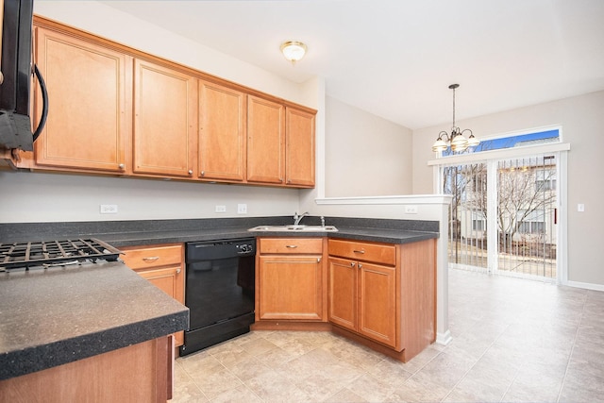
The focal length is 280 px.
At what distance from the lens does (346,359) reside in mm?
2154

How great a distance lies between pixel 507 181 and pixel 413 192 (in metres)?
1.64

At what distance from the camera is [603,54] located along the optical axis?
3.07m

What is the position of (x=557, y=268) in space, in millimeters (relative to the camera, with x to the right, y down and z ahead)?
(3838, 1007, 4262)

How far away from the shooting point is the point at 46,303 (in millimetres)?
647

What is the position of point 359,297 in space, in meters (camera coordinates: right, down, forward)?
(0.47, 0.79, 2.33)

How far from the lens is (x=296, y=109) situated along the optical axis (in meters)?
3.26

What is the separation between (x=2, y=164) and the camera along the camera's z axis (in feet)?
5.42

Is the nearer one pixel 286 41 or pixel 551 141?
pixel 286 41

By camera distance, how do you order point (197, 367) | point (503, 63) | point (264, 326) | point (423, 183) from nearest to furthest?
point (197, 367), point (264, 326), point (503, 63), point (423, 183)

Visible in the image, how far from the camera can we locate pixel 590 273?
3979 mm

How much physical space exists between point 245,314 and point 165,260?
2.89 feet

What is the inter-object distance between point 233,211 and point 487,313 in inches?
116

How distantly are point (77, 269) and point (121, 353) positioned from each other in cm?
58

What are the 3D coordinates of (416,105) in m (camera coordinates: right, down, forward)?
(1.89, -1.59, 4.67)

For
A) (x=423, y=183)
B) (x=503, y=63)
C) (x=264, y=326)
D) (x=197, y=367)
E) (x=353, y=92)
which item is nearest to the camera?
(x=197, y=367)

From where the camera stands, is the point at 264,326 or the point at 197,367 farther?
the point at 264,326

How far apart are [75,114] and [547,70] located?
487 centimetres

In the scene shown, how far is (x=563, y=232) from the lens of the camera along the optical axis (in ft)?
13.8

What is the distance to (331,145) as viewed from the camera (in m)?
4.28

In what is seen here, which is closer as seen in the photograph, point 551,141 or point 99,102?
point 99,102

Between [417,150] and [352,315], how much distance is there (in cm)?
462

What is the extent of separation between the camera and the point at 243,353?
2219mm
